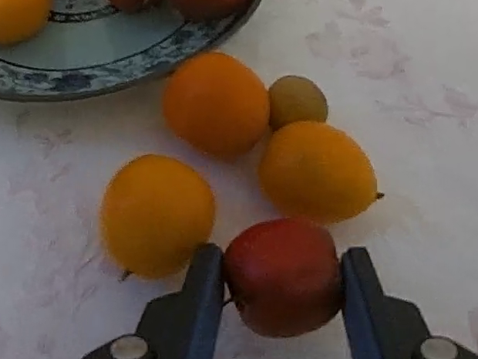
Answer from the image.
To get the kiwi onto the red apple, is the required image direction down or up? down
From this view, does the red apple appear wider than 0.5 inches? Yes
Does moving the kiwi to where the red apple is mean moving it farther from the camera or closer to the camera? closer
